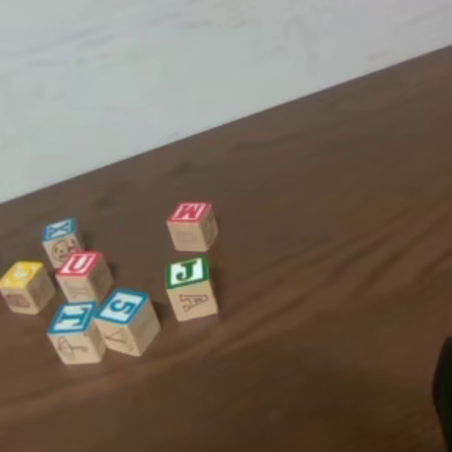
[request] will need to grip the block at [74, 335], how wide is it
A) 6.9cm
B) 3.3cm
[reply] B) 3.3cm
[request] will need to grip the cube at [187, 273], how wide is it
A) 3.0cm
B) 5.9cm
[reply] A) 3.0cm
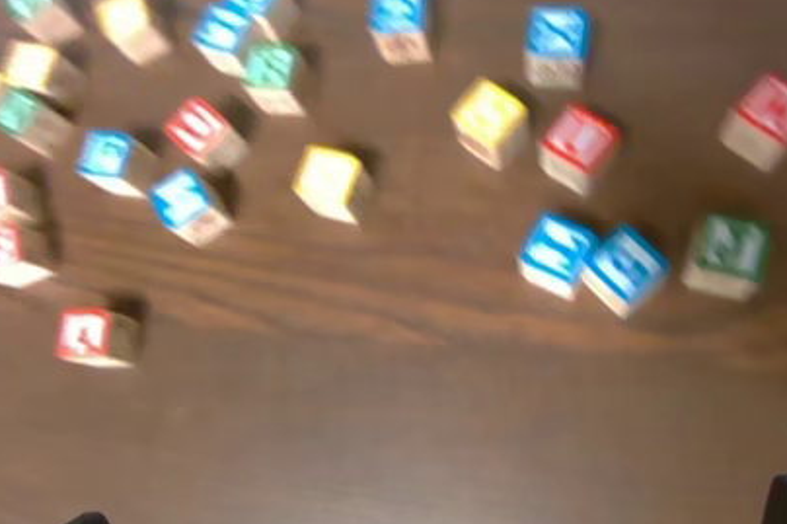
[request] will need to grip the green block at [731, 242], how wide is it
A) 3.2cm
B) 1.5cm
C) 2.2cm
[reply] A) 3.2cm
